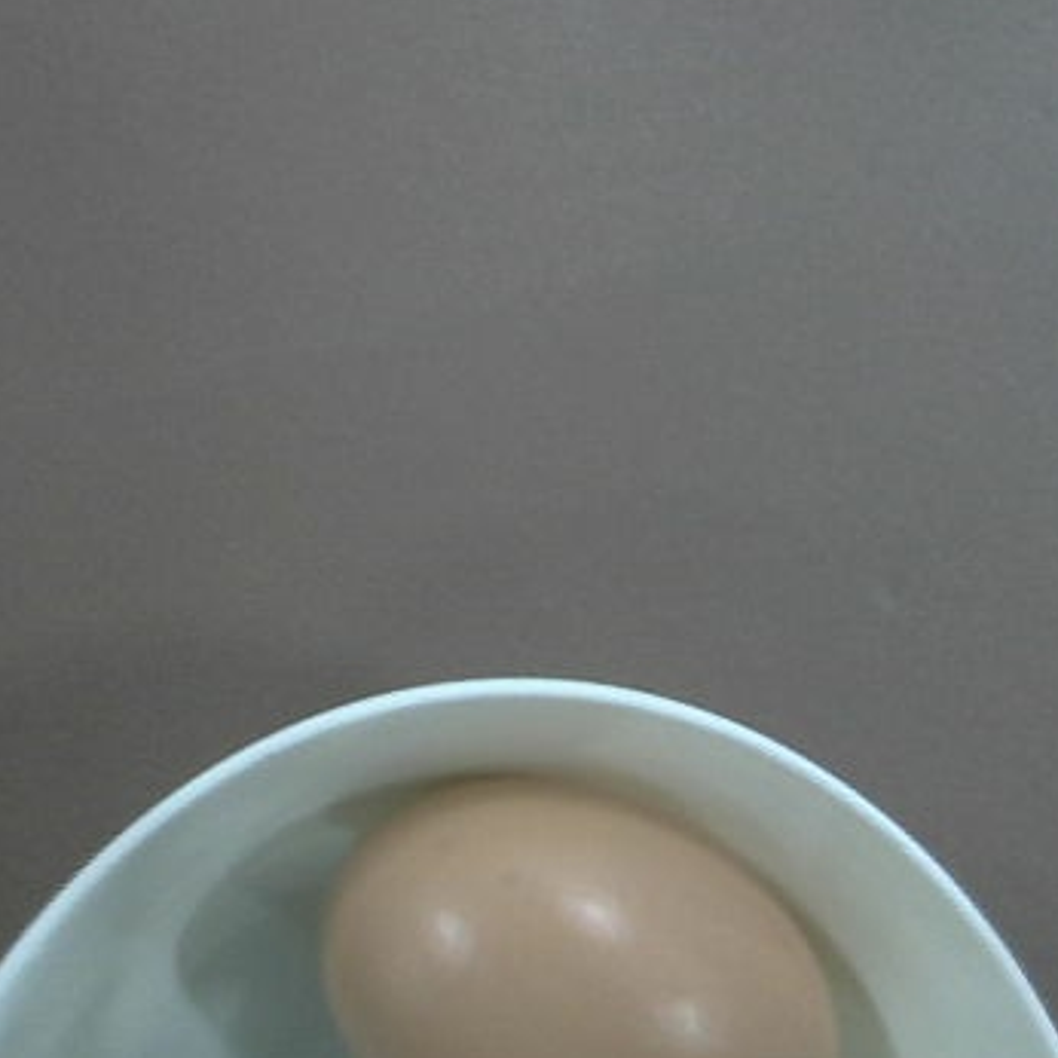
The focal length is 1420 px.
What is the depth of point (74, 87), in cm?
20.8
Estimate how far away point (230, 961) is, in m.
0.164
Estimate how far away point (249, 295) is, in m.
0.203
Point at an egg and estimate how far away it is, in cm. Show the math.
Location: (554, 973)
Opposite edges: (322, 963), (817, 963)
Span in pixels = 817 - 322 = 495 px
Real span ~ 5.4 cm
Depth = focal length * real span / span in pixels = 1420 * 5.4 / 495 = 15.5 cm
